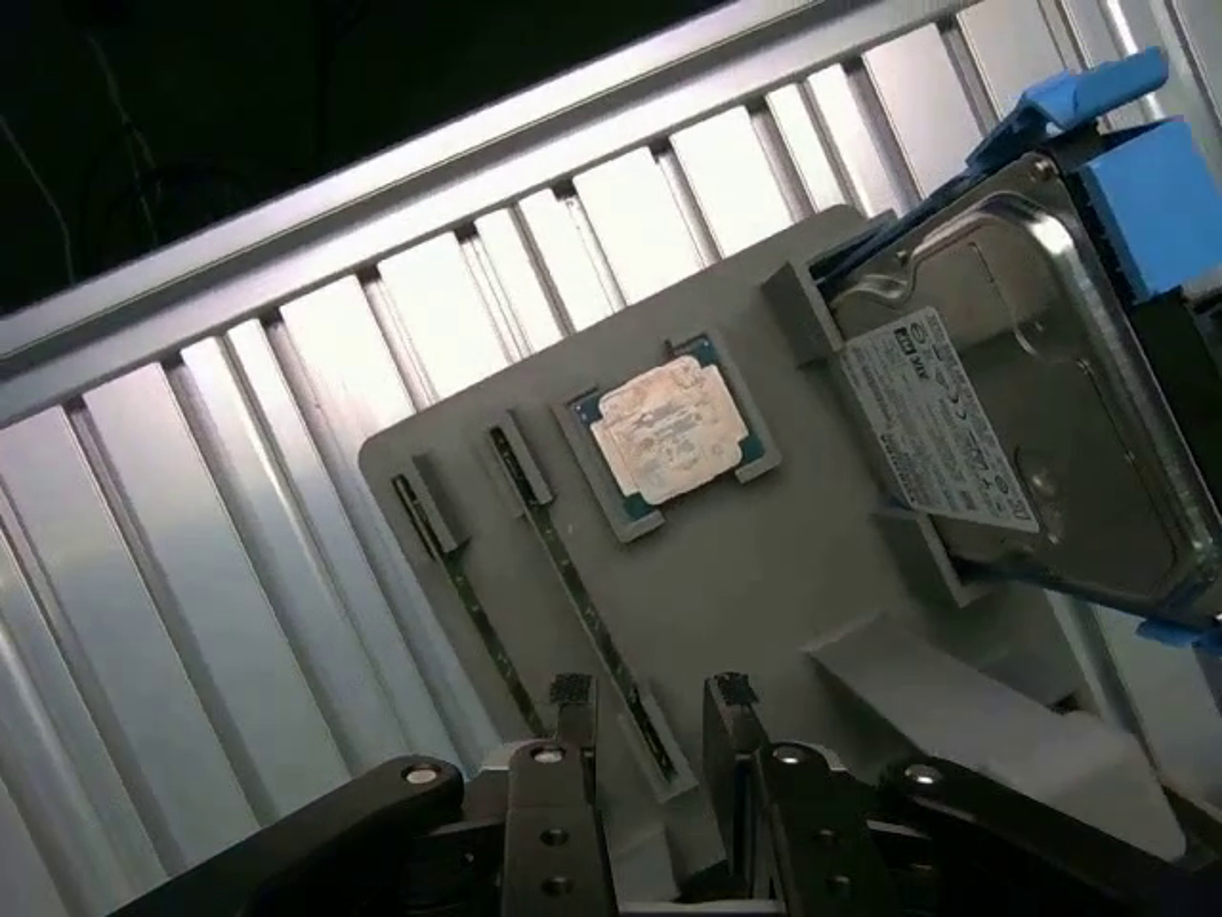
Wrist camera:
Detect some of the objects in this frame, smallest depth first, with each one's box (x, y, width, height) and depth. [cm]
1. silver hard drive: [829, 155, 393, 472]; 17.0 cm
2. computer processor chip: [573, 336, 191, 184]; 26.1 cm

